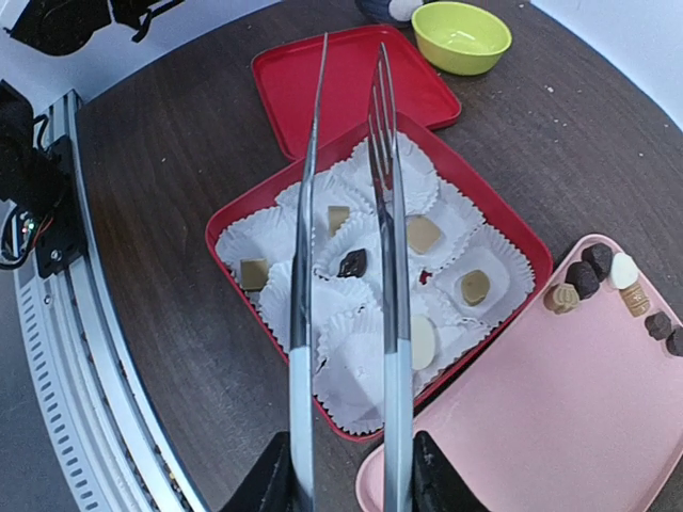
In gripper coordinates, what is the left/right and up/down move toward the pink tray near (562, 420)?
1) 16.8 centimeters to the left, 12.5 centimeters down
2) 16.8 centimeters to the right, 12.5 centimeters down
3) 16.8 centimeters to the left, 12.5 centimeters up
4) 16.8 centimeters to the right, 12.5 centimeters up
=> 2
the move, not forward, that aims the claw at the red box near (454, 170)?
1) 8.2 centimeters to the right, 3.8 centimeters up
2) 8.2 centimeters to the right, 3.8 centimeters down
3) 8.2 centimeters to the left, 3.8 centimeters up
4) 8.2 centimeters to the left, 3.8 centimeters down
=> 1
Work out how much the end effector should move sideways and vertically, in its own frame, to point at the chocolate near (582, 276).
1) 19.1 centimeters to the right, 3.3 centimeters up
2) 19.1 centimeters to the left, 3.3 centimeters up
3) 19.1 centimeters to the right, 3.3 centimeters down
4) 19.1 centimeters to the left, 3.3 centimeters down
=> 3
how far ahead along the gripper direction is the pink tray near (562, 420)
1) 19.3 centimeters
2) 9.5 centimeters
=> 2
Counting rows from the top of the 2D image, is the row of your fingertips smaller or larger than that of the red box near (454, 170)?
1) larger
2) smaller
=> 1
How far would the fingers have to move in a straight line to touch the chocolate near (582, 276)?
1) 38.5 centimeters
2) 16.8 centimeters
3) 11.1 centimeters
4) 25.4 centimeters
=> 4
